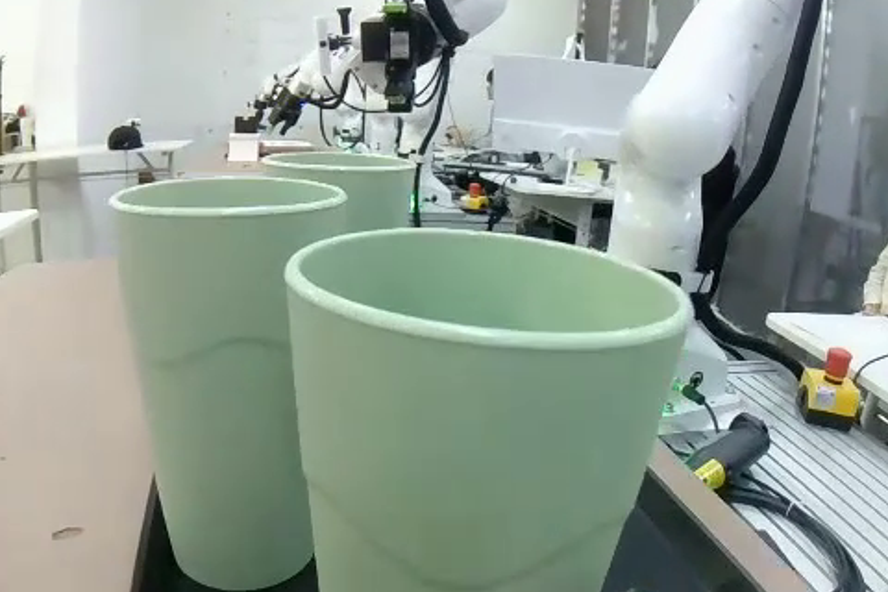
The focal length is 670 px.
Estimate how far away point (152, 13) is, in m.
4.108
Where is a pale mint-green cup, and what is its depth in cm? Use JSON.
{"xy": [485, 372], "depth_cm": 10.4}
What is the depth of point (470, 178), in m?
2.485
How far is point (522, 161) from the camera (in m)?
2.401
